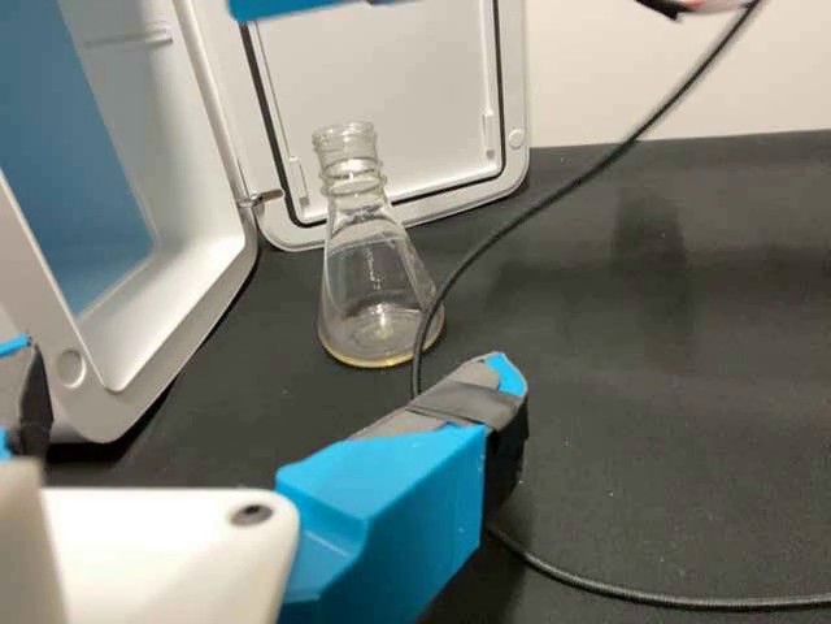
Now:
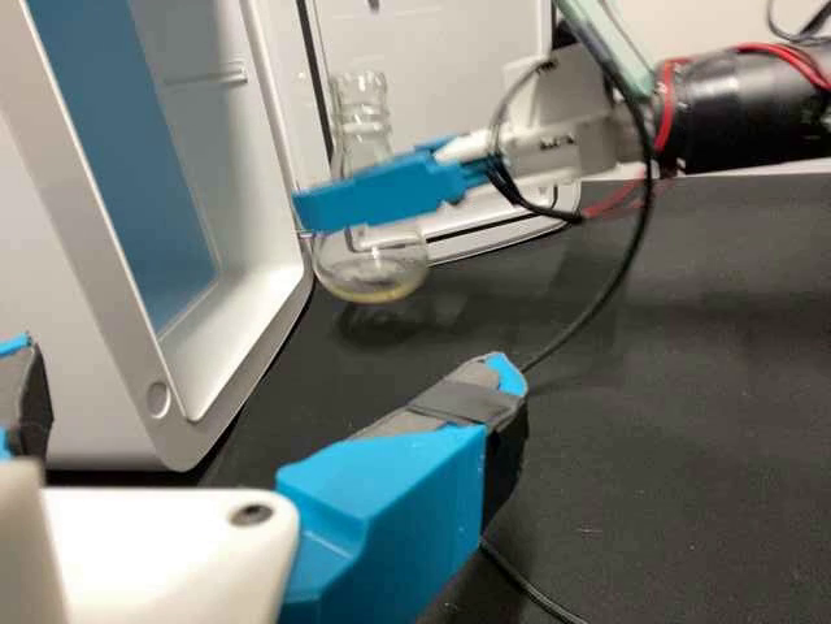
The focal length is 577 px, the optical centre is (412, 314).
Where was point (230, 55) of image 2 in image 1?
[152, 14]
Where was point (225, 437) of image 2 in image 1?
[155, 408]
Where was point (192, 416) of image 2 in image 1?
[114, 386]
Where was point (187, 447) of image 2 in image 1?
[109, 418]
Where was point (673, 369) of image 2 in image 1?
[607, 325]
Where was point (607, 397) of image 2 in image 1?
[541, 353]
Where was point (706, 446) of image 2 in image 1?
[633, 396]
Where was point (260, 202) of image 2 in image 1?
[194, 169]
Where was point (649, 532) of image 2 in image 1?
[572, 480]
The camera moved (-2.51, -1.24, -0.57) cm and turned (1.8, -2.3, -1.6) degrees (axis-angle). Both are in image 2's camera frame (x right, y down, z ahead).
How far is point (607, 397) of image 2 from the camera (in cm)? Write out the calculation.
Match in image 1: (541, 353)
Lens distortion: small
Corrected for the turn = (541, 353) rotated by (-1.8, 2.3, 1.6) degrees = (565, 376)
Parallax in x = 565 - 607 = -42 px
Pixels from centre = 565 - 412 = 153 px
Depth = (focal length * move right - pixels from centre * move ahead) / parallax = (577 * (-2.51) - 153 * (-0.57)) / (-42) = (-1448.27 - (-87.21)) / (-42) = -1361.06 / (-42) = 32.4 cm
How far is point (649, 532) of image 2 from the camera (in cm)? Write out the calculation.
Match in image 1: (572, 480)
Lens distortion: small
Corrected for the turn = (572, 480) rotated by (-1.8, 2.3, 1.6) degrees = (594, 507)
Parallax in x = 594 - 649 = -55 px
Pixels from centre = 594 - 412 = 182 px
Depth = (focal length * move right - pixels from centre * move ahead) / parallax = (577 * (-2.51) - 182 * (-0.57)) / (-55) = (-1448.27 - (-103.74)) / (-55) = -1344.53 / (-55) = 24.4 cm
